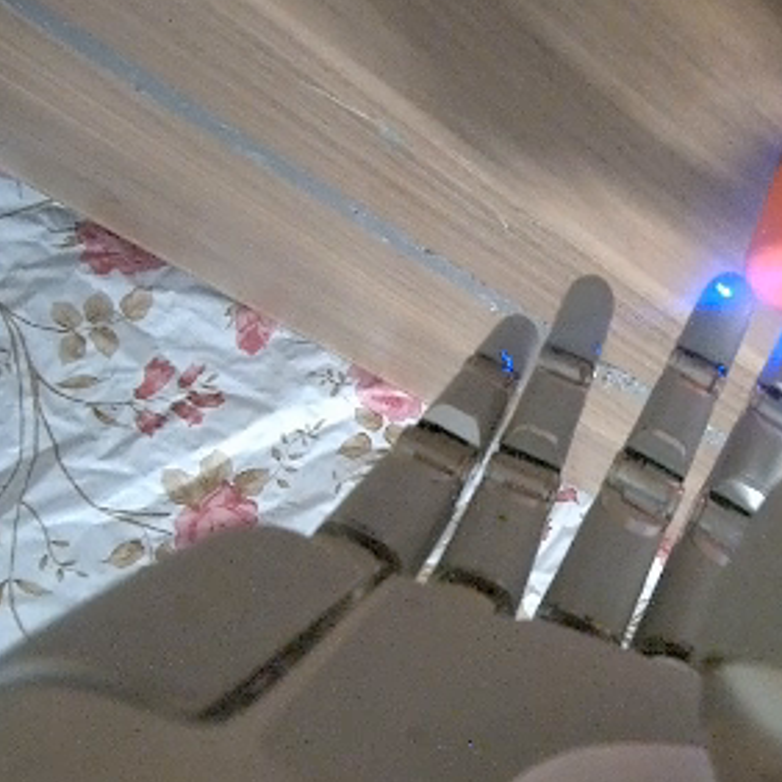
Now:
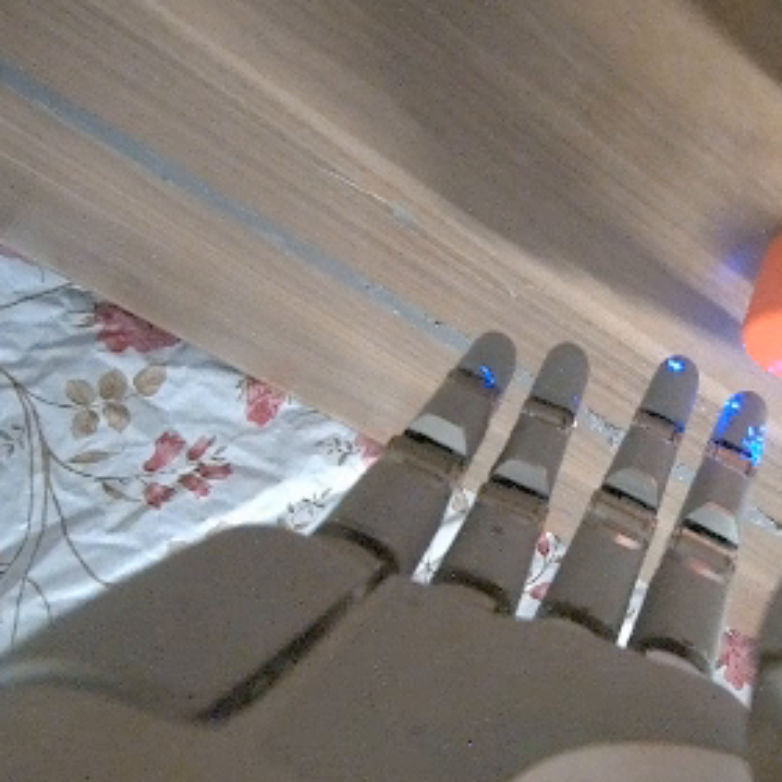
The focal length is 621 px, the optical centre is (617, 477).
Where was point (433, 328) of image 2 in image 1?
[424, 257]
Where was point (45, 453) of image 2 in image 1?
[34, 376]
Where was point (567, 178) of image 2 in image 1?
[560, 100]
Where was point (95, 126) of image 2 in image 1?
[63, 28]
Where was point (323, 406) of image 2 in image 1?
[315, 336]
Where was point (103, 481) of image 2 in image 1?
[94, 406]
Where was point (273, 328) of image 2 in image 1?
[260, 253]
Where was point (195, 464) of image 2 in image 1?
[186, 392]
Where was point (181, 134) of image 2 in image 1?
[154, 40]
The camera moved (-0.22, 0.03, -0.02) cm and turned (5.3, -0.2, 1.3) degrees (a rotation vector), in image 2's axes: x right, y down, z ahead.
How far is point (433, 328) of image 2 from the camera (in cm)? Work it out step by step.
Same point in image 1: (424, 257)
Lens distortion: small, but non-square pixels can throw off triangulation
Estimated depth ≈ 27.6 cm
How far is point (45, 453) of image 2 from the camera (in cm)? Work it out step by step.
Same point in image 1: (34, 376)
Lens distortion: small
Corrected for the turn = (34, 376) rotated by (-5.3, 0.2, -1.3) degrees = (42, 447)
Disparity in y = 447 - 453 = -6 px, too small to triangulate
Estimated depth ≈ 42.6 cm
